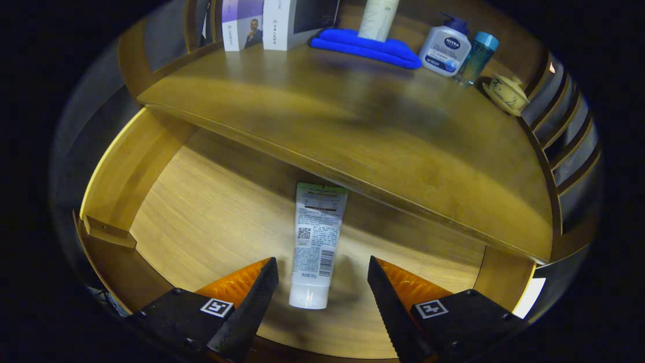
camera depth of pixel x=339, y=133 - 0.103 metres.
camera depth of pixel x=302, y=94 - 0.121 metres.
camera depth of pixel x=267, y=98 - 0.116 metres.
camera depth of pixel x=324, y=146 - 0.097 metres.
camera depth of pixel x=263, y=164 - 0.218 metres.
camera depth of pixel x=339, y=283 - 0.165 metres.
